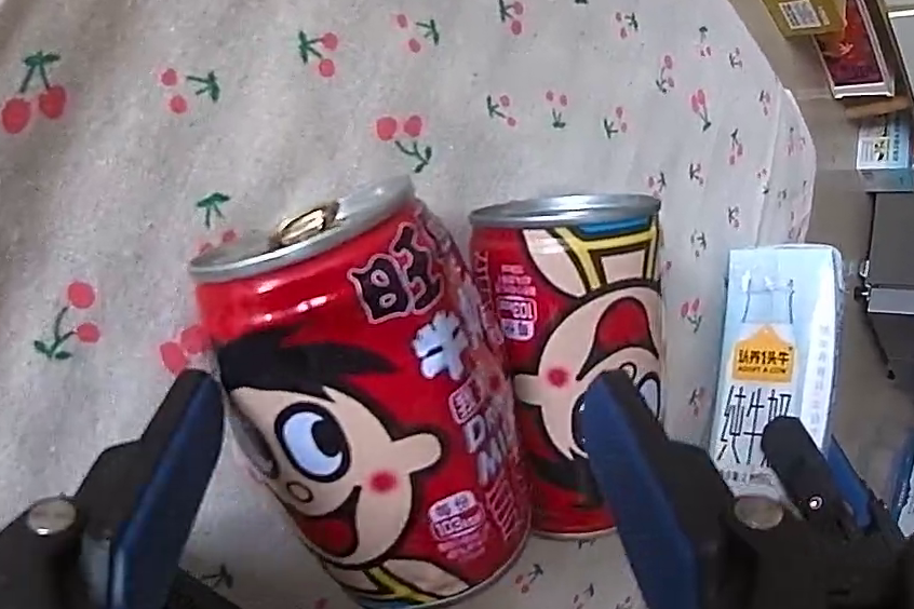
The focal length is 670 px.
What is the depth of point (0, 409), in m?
0.112
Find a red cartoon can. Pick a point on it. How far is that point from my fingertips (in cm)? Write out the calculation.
Where the fingertips would meet: at (399, 388), depth ~ 13.1 cm
Red cartoon can: at (348, 322), depth ~ 10.9 cm
Ahead = object depth - fingertip depth = 10.9 - 13.1 = -2.2 cm
Right of the fingertips ~ -0.8 cm
Down from the fingertips ~ -1.7 cm
Straight-line distance = sqrt(ahead**2 + right**2 + down**2) = sqrt((-2.2)**2 + (-0.8)**2 + (-1.7)**2) = 2.9 cm
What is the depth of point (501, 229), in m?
0.153
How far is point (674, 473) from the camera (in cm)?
8.4
